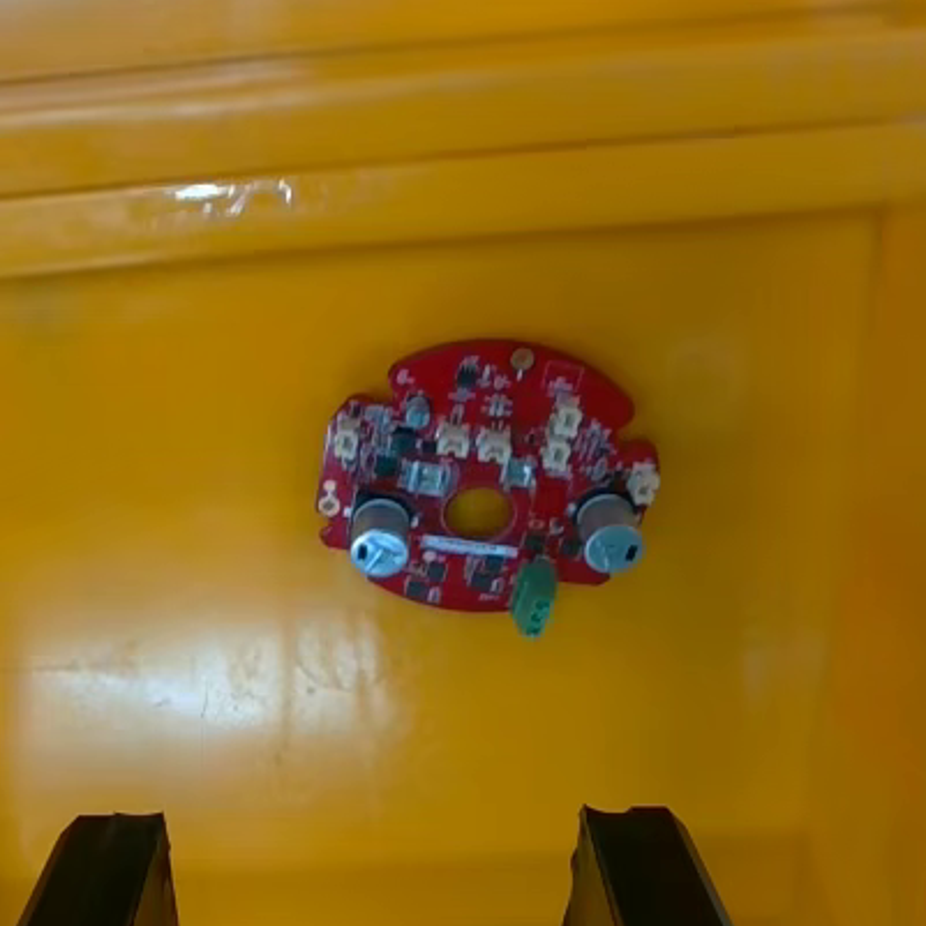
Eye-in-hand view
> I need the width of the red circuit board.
Around 3.4 inches across.
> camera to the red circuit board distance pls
9.8 inches or so.
